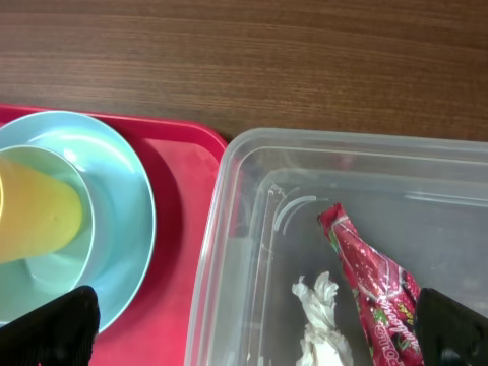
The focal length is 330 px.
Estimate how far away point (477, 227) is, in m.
0.226
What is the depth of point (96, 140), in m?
0.264
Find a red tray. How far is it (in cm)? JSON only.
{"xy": [179, 147], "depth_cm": 26.5}
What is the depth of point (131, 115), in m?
0.280
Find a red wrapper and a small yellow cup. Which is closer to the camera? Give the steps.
Red wrapper: at (384, 286), depth ≈ 21.3 cm
Small yellow cup: at (7, 211), depth ≈ 18.0 cm
Compare the depths: 18.0 < 21.3
Closer: small yellow cup
